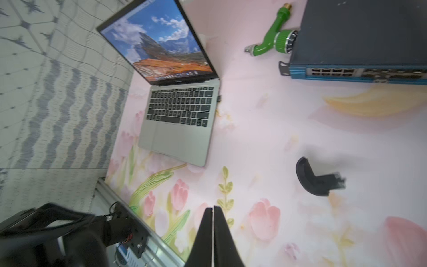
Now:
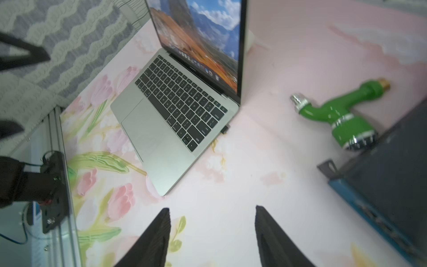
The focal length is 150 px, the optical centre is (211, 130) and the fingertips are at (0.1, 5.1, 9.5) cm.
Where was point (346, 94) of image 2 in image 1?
[272, 25]
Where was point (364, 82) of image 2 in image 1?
[277, 12]
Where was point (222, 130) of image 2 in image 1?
[217, 100]
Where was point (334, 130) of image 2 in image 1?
[276, 48]
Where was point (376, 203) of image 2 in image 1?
[311, 62]
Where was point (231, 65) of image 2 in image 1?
[198, 56]
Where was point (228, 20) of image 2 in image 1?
[183, 32]
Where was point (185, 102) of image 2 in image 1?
[185, 103]
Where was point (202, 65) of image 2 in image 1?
[183, 73]
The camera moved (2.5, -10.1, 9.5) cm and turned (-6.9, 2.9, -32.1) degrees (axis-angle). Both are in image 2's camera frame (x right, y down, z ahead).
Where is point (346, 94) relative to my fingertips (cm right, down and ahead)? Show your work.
Match in image 1: (272, 25)
Lens distortion: small, but non-square pixels can throw off triangulation
Depth ≈ 21.1 cm
Right of the camera ≈ 19.1 cm
Down from the camera ≈ -4.8 cm
Offset = (right, down, depth) - fingertips = (19.1, -4.8, 21.1) - (0.1, 5.1, 9.5) = (19.0, -9.9, 11.6) cm
Between the fingers? no
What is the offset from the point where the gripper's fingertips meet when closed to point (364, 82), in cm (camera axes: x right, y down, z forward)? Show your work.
Match in image 1: (277, 12)
Lens distortion: small, but non-square pixels can throw off triangulation
Depth ≈ 20.8 cm
Right of the camera ≈ 21.3 cm
Down from the camera ≈ -6.2 cm
Offset = (right, down, depth) - fingertips = (21.3, -6.2, 20.8) - (0.1, 5.1, 9.5) = (21.2, -11.3, 11.3) cm
Between the fingers? no
